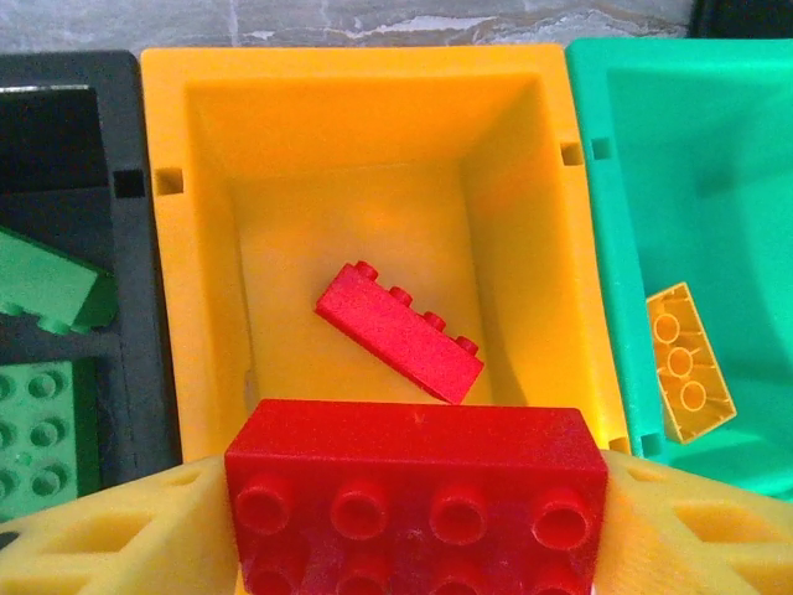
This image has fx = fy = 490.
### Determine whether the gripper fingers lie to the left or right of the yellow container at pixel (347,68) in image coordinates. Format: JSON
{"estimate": "right"}

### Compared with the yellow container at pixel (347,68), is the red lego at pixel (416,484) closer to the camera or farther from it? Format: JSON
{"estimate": "closer"}

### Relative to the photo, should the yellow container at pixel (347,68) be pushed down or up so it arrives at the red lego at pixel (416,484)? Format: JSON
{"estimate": "down"}

